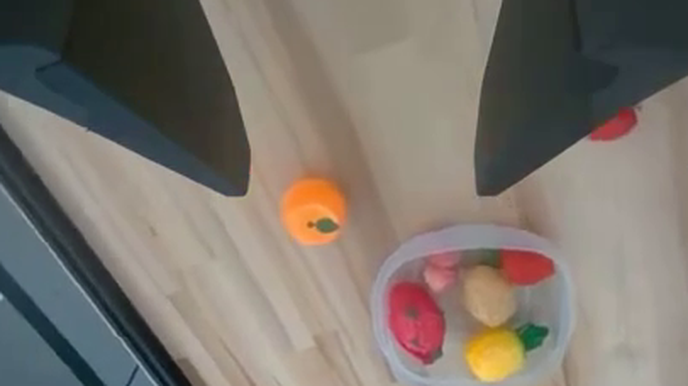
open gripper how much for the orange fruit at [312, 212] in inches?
2
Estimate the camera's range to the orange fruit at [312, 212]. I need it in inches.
17
